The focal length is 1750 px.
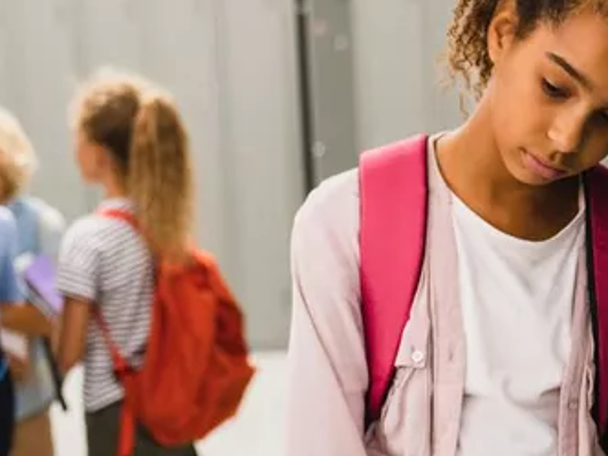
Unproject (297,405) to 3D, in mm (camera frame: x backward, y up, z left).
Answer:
(-1707, -174, 6)

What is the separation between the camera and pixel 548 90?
1.62 metres

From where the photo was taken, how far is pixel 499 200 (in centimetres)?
173

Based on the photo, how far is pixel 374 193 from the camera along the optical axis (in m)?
1.73

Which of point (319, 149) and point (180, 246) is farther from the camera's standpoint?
point (319, 149)

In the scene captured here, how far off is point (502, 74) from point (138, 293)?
7.08 feet

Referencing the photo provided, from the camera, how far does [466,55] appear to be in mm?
1841

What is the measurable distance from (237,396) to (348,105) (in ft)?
14.9

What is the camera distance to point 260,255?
8.25m

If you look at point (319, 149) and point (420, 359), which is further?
point (319, 149)

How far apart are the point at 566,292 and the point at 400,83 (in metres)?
6.55

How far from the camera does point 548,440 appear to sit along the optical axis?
168cm

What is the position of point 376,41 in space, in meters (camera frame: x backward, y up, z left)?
(-8.18, 0.86, -0.33)

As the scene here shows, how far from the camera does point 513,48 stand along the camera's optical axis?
1.66 meters

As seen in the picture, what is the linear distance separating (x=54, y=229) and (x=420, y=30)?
421cm

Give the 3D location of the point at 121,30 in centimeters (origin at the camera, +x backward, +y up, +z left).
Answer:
(-818, 92, 85)

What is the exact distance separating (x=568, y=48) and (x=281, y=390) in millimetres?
6348

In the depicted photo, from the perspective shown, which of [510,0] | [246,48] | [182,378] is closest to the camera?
[510,0]

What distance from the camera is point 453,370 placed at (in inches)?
66.3

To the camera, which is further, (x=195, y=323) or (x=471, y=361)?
(x=195, y=323)

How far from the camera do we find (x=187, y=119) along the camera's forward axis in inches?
321

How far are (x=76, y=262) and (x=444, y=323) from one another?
213cm

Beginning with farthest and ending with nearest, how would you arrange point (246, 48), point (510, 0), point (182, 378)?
point (246, 48)
point (182, 378)
point (510, 0)
